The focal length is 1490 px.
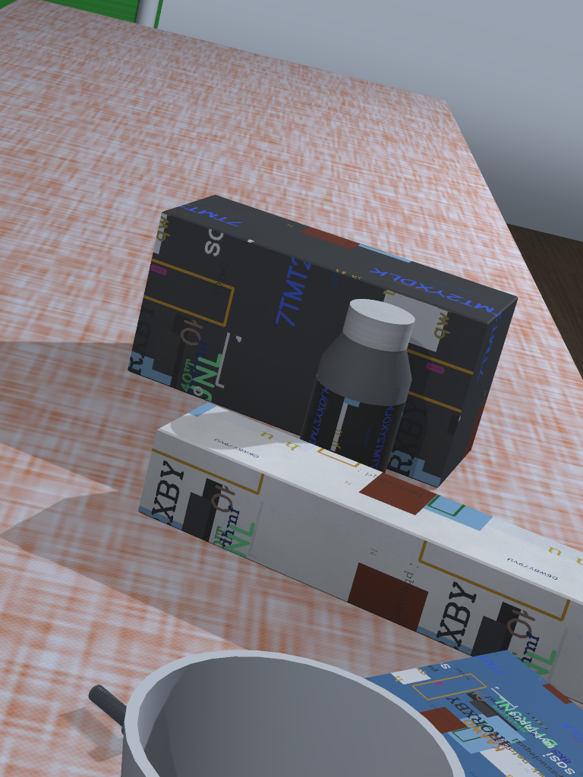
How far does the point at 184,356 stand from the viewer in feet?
2.48

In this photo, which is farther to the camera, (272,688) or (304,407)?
(304,407)

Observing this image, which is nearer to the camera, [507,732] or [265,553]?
[507,732]

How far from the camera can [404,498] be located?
60.4cm

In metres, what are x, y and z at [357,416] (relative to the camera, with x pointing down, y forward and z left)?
(0.012, 0.658, -0.029)

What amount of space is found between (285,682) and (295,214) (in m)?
0.82

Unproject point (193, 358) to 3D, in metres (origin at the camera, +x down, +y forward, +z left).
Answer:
(-0.015, 0.756, 0.049)

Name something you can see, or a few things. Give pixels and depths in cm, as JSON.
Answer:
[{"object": "box", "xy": [285, 306], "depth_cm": 73.0}]

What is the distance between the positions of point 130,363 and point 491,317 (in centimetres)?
19.0

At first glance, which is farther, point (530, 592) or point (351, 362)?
point (351, 362)

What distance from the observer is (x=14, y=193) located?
3.392 ft

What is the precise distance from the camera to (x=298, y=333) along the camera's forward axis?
73.2 cm

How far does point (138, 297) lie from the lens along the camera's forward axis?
888 mm

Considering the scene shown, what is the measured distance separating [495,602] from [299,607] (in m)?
0.08

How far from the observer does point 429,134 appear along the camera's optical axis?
5.468 feet

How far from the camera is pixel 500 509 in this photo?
0.72m

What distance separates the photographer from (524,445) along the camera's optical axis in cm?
81.2

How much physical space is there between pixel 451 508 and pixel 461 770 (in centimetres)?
25.9
